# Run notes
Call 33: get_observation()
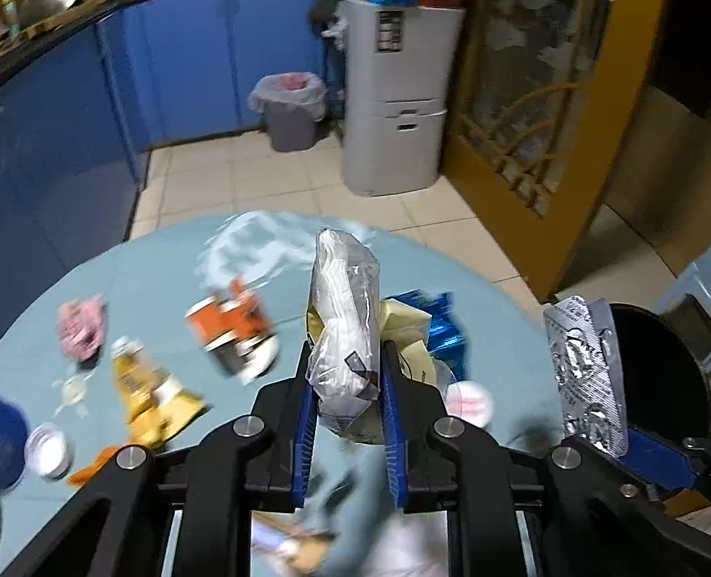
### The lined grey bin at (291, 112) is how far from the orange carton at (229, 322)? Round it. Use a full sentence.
The straight-line distance between the orange carton at (229, 322) and the lined grey bin at (291, 112) is 1.39 meters.

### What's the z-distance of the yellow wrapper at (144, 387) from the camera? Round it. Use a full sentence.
Judging by eye, the yellow wrapper at (144, 387) is 0.23 meters from the camera.

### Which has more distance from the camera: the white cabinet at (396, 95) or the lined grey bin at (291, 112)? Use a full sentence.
For the lined grey bin at (291, 112) versus the white cabinet at (396, 95), the deeper object is the lined grey bin.

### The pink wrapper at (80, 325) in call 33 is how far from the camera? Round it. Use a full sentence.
The estimated depth of the pink wrapper at (80, 325) in call 33 from the camera is 0.25 meters.

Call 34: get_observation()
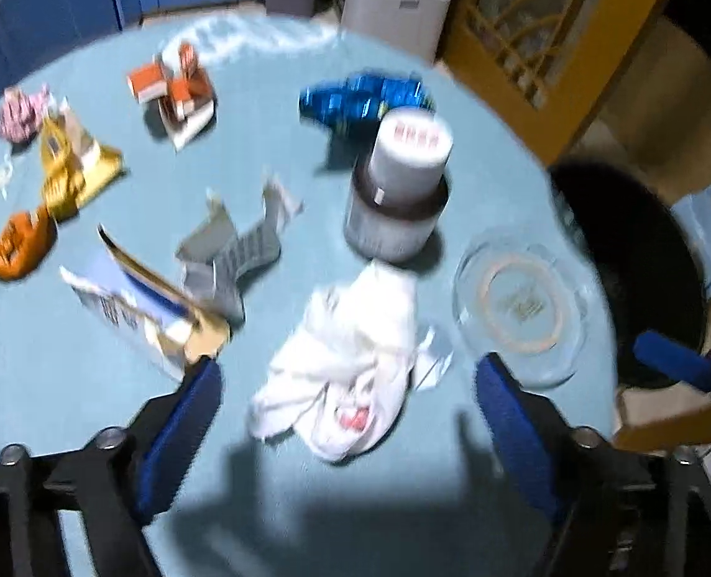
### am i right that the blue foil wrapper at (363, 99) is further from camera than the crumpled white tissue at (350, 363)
yes

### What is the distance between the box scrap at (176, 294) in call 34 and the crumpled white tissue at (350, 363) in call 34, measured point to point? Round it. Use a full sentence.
Taking depth into account, the box scrap at (176, 294) in call 34 and the crumpled white tissue at (350, 363) in call 34 are 0.08 meters apart.

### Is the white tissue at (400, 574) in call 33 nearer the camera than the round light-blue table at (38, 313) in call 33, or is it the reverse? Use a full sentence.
Comparing the white tissue at (400, 574) in call 33 with the round light-blue table at (38, 313) in call 33, the nearer to the camera is the white tissue.

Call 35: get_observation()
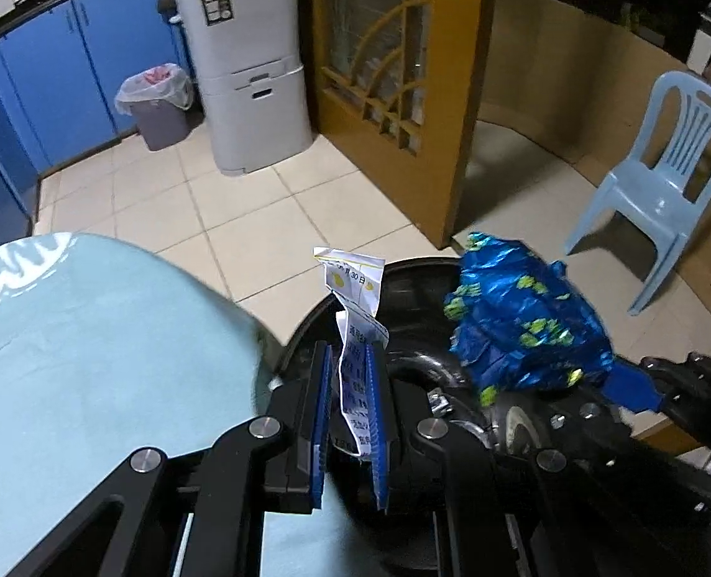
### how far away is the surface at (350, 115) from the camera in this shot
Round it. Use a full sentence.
From where the picture was taken, the surface at (350, 115) is about 1.11 meters away.

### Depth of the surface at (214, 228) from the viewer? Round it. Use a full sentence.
Looking through the camera, the surface at (214, 228) is about 1.10 meters away.

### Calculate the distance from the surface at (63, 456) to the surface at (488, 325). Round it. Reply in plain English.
Straight-line distance, the surface at (63, 456) to the surface at (488, 325): 0.24 meters.

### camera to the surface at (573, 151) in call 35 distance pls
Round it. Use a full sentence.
The distance between the lens and the surface at (573, 151) in call 35 is 1.23 meters.

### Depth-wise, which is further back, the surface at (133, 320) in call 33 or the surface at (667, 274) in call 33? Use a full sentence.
Between the surface at (133, 320) in call 33 and the surface at (667, 274) in call 33, the object deeper in the scene is the surface at (667, 274) in call 33.

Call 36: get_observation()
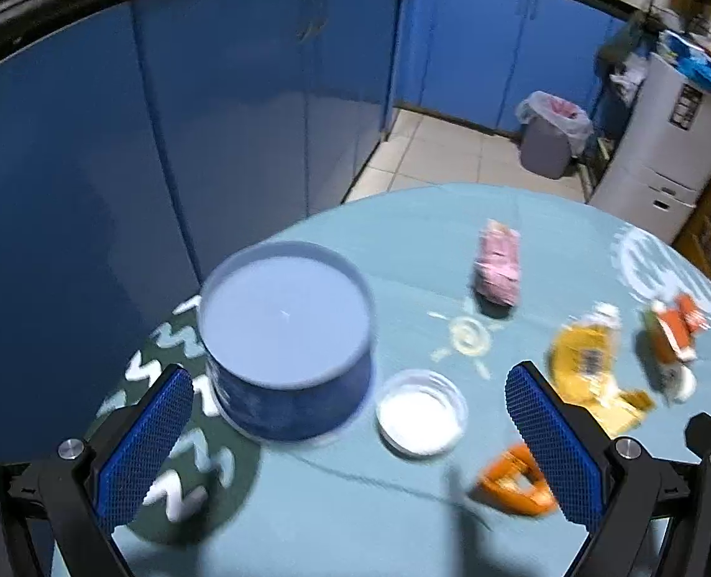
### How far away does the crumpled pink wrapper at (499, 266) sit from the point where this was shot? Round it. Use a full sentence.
The crumpled pink wrapper at (499, 266) has a depth from the camera of 0.21 meters.

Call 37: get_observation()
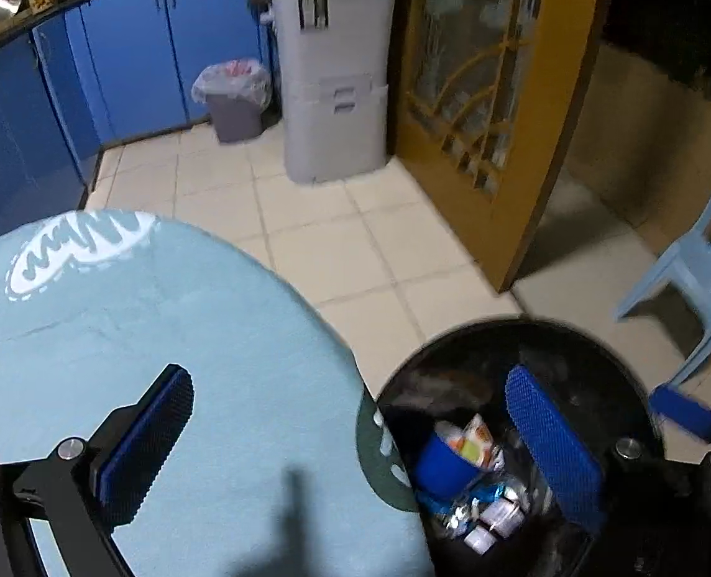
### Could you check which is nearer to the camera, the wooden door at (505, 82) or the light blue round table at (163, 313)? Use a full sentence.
Comparing the wooden door at (505, 82) and the light blue round table at (163, 313), the smaller distance from the camera belongs to the light blue round table.

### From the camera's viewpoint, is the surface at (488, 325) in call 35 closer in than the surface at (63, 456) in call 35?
yes

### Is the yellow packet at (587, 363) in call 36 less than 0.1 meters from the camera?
no

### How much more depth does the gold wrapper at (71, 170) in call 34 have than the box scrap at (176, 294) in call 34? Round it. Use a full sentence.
Depth-wise, the gold wrapper at (71, 170) in call 34 exceeds the box scrap at (176, 294) in call 34 by 0.03 meters.

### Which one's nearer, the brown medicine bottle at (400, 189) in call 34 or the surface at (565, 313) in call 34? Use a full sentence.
Of the brown medicine bottle at (400, 189) in call 34 and the surface at (565, 313) in call 34, the one in front from the camera's view is the brown medicine bottle at (400, 189) in call 34.

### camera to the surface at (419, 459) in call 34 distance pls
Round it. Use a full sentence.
Measured from the camera, the surface at (419, 459) in call 34 is 0.15 meters away.

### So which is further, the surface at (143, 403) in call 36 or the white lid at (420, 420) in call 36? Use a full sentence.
Measured from the camera, the farther of the surface at (143, 403) in call 36 and the white lid at (420, 420) in call 36 is the white lid at (420, 420) in call 36.

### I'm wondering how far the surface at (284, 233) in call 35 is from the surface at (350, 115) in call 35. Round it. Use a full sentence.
In the real scene, the surface at (350, 115) in call 35 and the surface at (284, 233) in call 35 are separated by 0.43 meters, point to point.

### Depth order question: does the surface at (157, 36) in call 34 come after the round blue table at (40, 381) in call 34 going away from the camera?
yes

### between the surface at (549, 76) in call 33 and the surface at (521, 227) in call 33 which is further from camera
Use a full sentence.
Out of the surface at (549, 76) in call 33 and the surface at (521, 227) in call 33, the one further from the camera is the surface at (521, 227) in call 33.

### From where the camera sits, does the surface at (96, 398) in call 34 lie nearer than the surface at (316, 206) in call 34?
yes

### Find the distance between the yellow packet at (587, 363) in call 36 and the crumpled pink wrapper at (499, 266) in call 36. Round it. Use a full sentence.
In the real scene, the yellow packet at (587, 363) in call 36 and the crumpled pink wrapper at (499, 266) in call 36 are separated by 0.07 meters, point to point.

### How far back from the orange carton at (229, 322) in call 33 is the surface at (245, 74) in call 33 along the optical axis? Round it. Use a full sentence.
Measured from the camera, the surface at (245, 74) in call 33 sits behind the orange carton at (229, 322) in call 33 by 1.19 meters.

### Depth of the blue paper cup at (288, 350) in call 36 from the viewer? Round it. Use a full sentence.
Looking through the camera, the blue paper cup at (288, 350) in call 36 is about 0.14 meters away.

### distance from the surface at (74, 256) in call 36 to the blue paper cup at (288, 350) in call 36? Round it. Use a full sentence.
The surface at (74, 256) in call 36 and the blue paper cup at (288, 350) in call 36 are 0.26 meters apart.

